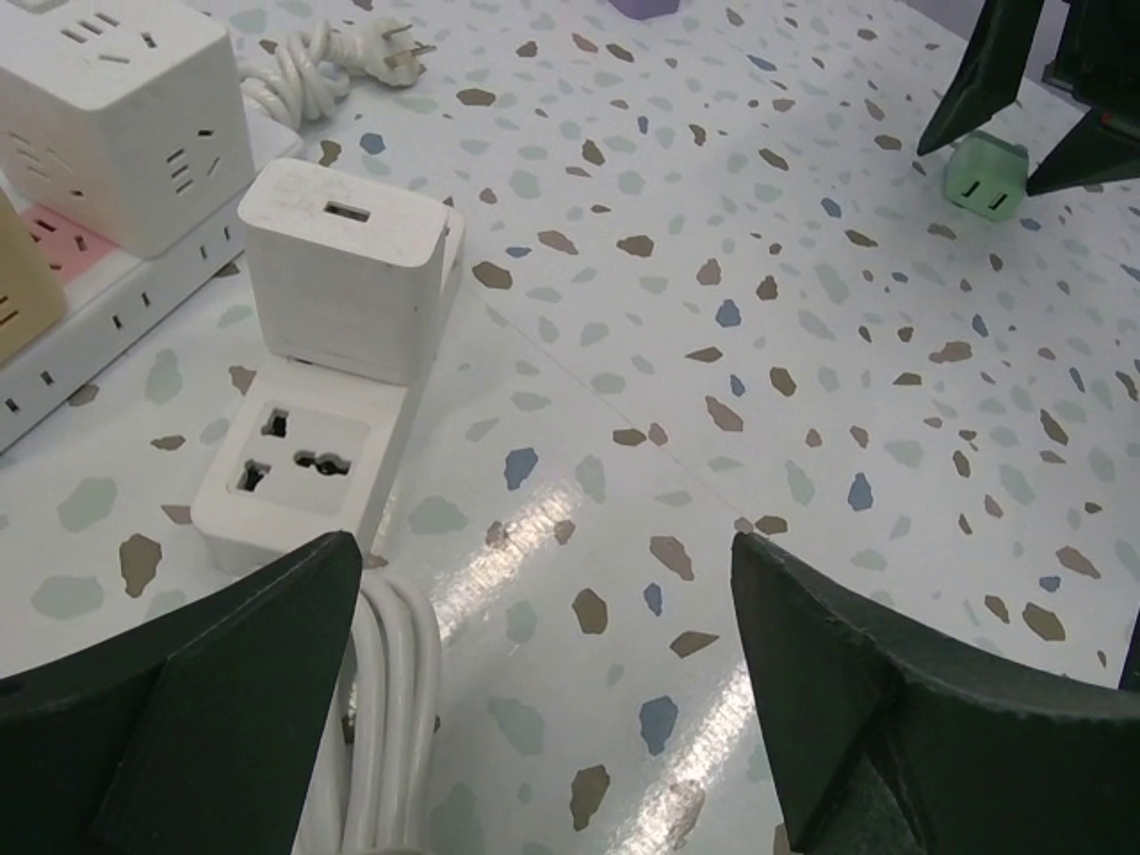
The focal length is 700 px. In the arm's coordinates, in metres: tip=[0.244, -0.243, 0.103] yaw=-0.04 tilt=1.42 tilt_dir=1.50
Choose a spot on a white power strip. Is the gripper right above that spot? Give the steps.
White power strip: pixel (125, 294)
Spot straight below the gripper: (498, 663)
Offset right in the picture ≈ -0.137 m
Offset up in the picture ≈ 0.110 m
Picture right, in the arm's axes = (cos(yaw), sin(yaw)) = (cos(-0.04), sin(-0.04)) = (0.999, -0.040)
Picture up, in the arm's axes = (-sin(yaw), cos(yaw)) = (0.040, 0.999)
Move = offset right × picture right + offset up × picture up = -0.137 × (0.999, -0.040) + 0.110 × (0.040, 0.999) = (-0.132, 0.115) m
Target = tip + move = (0.244, -0.243) + (-0.132, 0.115) = (0.112, -0.128) m
Distance to move = √((-0.132)² + 0.115²) = 0.175 m
Lined up (within 0.02 m)? 0.175 ≥ 0.02, so no
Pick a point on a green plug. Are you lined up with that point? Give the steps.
Green plug: pixel (987, 170)
Spot straight below the gripper: (498, 663)
Offset right in the picture ≈ 0.273 m
Offset up in the picture ≈ 0.293 m
Picture right, in the arm's axes = (cos(yaw), sin(yaw)) = (cos(-0.04), sin(-0.04)) = (0.999, -0.040)
Picture up, in the arm's axes = (-sin(yaw), cos(yaw)) = (0.040, 0.999)
Move = offset right × picture right + offset up × picture up = 0.273 × (0.999, -0.040) + 0.293 × (0.040, 0.999) = (0.284, 0.282) m
Target = tip + move = (0.244, -0.243) + (0.284, 0.282) = (0.528, 0.039) m
Distance to move = √(0.284² + 0.282²) = 0.400 m
Lined up (within 0.02 m)? 0.400 ≥ 0.02, so no
